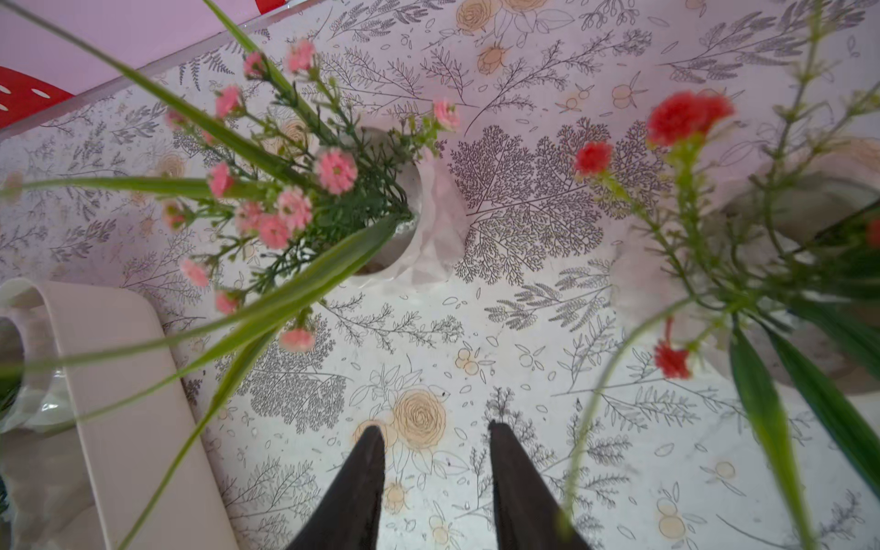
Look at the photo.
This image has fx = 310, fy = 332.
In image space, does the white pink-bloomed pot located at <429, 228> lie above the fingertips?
yes

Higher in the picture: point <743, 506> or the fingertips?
the fingertips

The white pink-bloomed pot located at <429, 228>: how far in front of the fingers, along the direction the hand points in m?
around 0.081 meters

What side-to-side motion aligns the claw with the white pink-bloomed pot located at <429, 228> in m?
left 0.004 meters

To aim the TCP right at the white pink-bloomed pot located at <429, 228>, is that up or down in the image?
up

